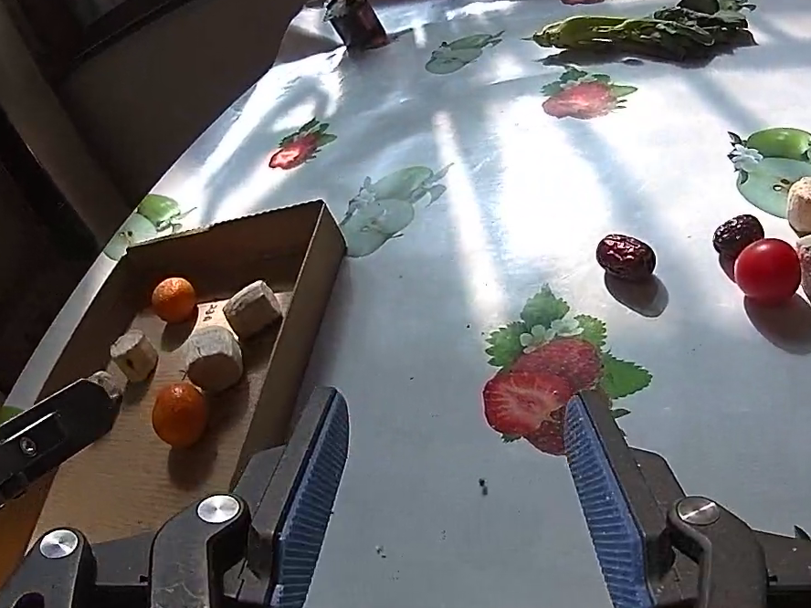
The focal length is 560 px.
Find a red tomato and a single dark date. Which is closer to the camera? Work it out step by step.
Red tomato: pixel (768, 271), depth ≈ 22.0 cm
Single dark date: pixel (626, 256), depth ≈ 26.3 cm
Depths: 22.0 < 26.3
Answer: red tomato
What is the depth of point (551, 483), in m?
0.211
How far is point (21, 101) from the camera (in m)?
1.443
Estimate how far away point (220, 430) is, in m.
0.283
